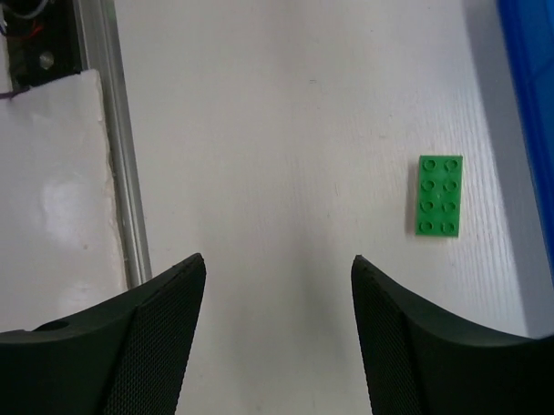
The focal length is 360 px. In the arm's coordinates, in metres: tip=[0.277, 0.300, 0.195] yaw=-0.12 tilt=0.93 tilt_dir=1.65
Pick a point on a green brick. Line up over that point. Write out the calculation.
Green brick: pixel (440, 172)
Where the gripper would land: (336, 245)
Offset right in the image ≈ 0.084 m
Offset up in the image ≈ 0.060 m
Image right, in the arm's axes = (cos(yaw), sin(yaw)) = (cos(-0.12), sin(-0.12)) = (0.993, -0.120)
Image up, in the arm's axes = (-sin(yaw), cos(yaw)) = (0.120, 0.993)
Move = offset right × image right + offset up × image up = 0.084 × (0.993, -0.120) + 0.060 × (0.120, 0.993) = (0.091, 0.049) m
Goal = tip + move = (0.277, 0.300) + (0.091, 0.049) = (0.368, 0.349) m
Length of the move = √(0.091² + 0.049²) = 0.103 m
Lined up to begin with (within 0.02 m)? 0.103 ≥ 0.02, so no
